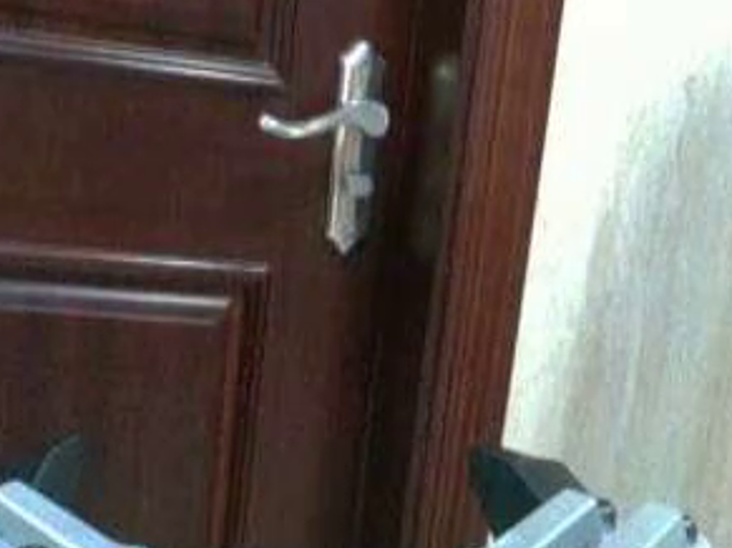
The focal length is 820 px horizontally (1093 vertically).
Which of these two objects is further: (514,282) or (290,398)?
(290,398)

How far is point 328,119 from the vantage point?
2.295ft

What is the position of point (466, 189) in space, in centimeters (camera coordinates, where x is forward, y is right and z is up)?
(66.7, 7.7, 5.1)

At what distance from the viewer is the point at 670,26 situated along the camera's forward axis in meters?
0.71

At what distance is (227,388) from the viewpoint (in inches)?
28.83

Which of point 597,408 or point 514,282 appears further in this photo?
point 597,408

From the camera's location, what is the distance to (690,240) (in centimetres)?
76.0

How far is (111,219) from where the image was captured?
0.67m

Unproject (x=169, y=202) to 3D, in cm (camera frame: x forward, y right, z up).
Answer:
(68.4, -16.6, 4.6)

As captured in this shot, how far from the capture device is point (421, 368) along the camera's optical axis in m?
0.71

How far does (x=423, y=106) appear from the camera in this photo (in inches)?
27.90

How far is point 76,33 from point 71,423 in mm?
248

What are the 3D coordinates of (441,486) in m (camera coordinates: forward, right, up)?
(0.701, 0.059, -0.129)

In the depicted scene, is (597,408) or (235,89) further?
(597,408)

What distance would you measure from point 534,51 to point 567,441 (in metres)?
0.26

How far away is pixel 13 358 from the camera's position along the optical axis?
2.163 feet

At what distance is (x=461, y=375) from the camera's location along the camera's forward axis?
2.256ft

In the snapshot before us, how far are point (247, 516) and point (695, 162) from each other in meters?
0.46

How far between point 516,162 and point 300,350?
227 mm

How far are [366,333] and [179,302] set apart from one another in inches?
6.76

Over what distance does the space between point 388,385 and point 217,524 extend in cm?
18.3
